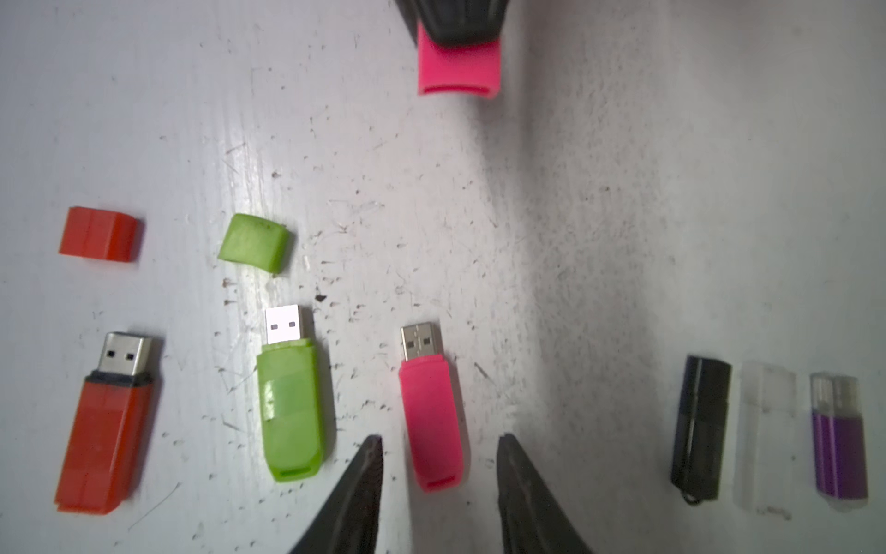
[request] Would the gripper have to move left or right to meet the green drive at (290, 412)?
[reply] left
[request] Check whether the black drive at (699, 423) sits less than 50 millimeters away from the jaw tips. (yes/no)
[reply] no
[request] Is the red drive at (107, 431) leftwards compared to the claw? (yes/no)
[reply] yes
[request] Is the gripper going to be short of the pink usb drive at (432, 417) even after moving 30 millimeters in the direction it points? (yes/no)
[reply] no
